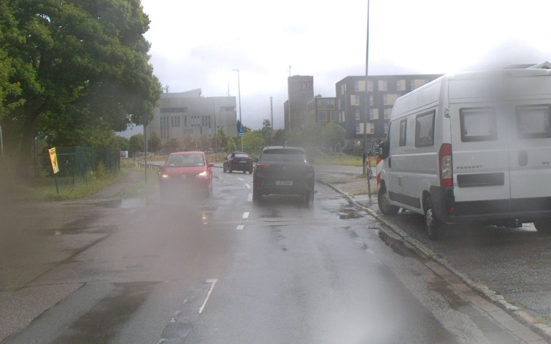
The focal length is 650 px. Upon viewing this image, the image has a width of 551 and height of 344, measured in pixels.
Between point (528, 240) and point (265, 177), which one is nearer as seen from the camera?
point (528, 240)

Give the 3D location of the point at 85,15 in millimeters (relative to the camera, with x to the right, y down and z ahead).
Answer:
(-9404, -7366, 32142)

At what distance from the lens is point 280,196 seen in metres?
17.8

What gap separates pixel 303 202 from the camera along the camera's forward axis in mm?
17843

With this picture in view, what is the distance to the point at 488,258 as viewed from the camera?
29.2ft

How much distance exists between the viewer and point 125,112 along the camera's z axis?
3373cm

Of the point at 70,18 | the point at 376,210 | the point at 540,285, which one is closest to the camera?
the point at 540,285

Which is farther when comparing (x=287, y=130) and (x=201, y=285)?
(x=287, y=130)

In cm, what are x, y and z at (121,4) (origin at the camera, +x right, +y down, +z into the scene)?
(-785, -818, 3314)

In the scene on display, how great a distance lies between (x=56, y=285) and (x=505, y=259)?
5.65 metres

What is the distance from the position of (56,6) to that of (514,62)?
27.9m

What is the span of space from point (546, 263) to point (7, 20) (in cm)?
2726

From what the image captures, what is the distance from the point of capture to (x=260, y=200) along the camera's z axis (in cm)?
1777

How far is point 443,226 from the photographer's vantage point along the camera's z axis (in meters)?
9.91

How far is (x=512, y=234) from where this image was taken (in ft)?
32.9

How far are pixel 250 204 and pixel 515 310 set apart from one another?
1206 centimetres

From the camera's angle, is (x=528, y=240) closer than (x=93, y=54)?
Yes

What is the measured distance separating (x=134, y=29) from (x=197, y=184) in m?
15.8

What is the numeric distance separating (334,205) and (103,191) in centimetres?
1238

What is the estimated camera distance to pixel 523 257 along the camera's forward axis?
8.72 meters

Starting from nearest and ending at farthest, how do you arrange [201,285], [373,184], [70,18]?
[201,285]
[373,184]
[70,18]

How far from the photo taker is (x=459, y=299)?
9.37 m

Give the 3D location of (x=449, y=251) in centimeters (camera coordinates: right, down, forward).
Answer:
(250, 109, 926)
